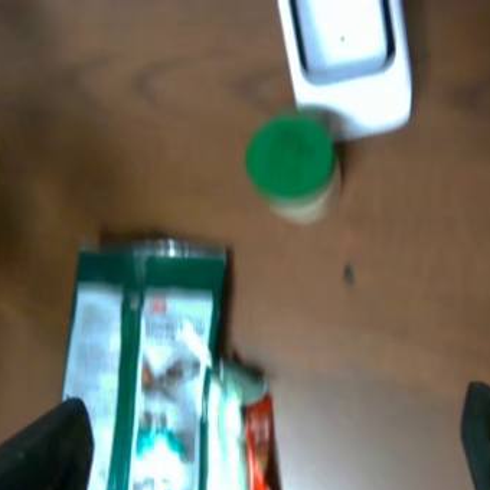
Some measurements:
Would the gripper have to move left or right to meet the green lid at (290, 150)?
right
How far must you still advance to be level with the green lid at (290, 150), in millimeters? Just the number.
266
